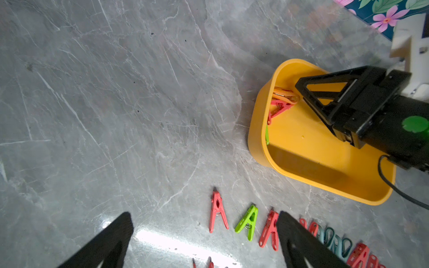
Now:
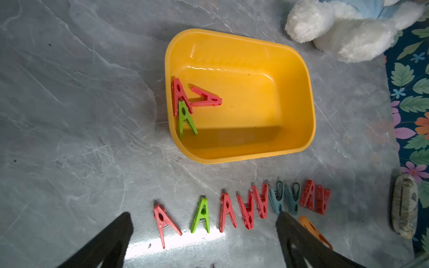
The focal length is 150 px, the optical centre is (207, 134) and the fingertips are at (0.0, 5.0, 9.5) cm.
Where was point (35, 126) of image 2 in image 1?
[158, 93]
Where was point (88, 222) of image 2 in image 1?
[164, 179]
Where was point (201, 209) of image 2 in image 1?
[251, 215]
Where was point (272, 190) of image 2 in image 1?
[322, 233]
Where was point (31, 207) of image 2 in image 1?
[134, 148]
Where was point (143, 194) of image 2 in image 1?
[208, 177]
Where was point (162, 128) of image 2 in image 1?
[240, 130]
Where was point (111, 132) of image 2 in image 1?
[202, 117]
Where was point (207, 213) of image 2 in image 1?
[254, 222]
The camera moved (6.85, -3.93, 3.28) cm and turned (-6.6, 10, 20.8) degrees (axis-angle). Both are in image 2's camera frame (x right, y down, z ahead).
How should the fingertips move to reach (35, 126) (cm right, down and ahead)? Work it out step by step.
In image 1: (158, 93)
Lens distortion: small
Without the rotation = (158, 93) rotated by (6.6, -10, -20.8) degrees = (109, 98)
Shift in x = 109 − 35 = 74 px
Pixels from centre = 109 − 207 = -98 px
Depth = (focal length × move right − pixels from centre × move ahead) ÷ shift = (150 × 6.85 − (-98) × 3.28) ÷ 74 = (1027.5 − (-321.44)) ÷ 74 = 1348.94 ÷ 74 = 18.2 cm
Right of the camera = (x − centre x) × depth ÷ focal length = (35 − 207) × 18.2 ÷ 150 = -20.9 cm
Down from the camera = (y − centre y) × depth ÷ focal length = (126 − 134) × 18.2 ÷ 150 = -1.0 cm
From the fingertips = (right, down, depth) − fingertips = (-20.9, -1.0, 18.2) − (0.0, 5.0, 9.5) = (-20.9, -6.0, 8.7) cm
Between the fingers? no
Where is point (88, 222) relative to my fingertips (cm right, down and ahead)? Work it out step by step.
In image 1: (164, 179)
Lens distortion: small
Without the rotation = (164, 179) rotated by (6.6, -10, -20.8) degrees = (153, 180)
Shift in x = 153 − 88 = 65 px
Pixels from centre = 153 − 207 = -54 px
Depth = (focal length × move right − pixels from centre × move ahead) ÷ shift = (150 × 6.85 − (-54) × 3.28) ÷ 65 = (1027.5 − (-177.12)) ÷ 65 = 1204.62 ÷ 65 = 18.5 cm
Right of the camera ≈ -14.7 cm
Down from the camera ≈ 10.1 cm
From the fingertips = (right, down, depth) − fingertips = (-14.7, 10.1, 18.5) − (0.0, 5.0, 9.5) = (-14.7, 5.1, 9.0) cm
Between the fingers? no
